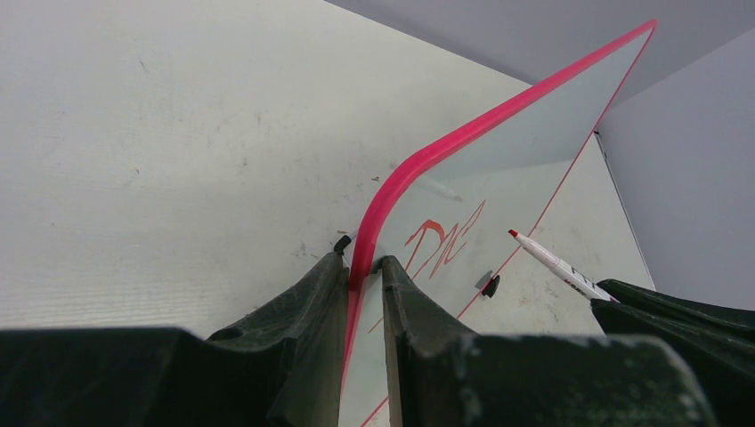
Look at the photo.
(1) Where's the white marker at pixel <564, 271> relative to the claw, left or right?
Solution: right
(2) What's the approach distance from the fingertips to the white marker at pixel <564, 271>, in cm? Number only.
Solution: 4
